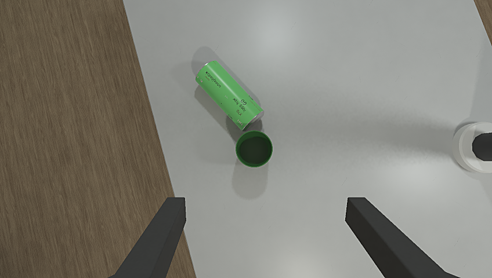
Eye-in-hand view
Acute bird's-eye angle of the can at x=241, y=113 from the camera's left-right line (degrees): 47
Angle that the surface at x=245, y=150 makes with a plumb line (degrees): 90
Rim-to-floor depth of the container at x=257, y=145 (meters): 0.065
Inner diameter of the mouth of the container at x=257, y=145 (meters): 0.057
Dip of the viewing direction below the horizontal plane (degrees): 85
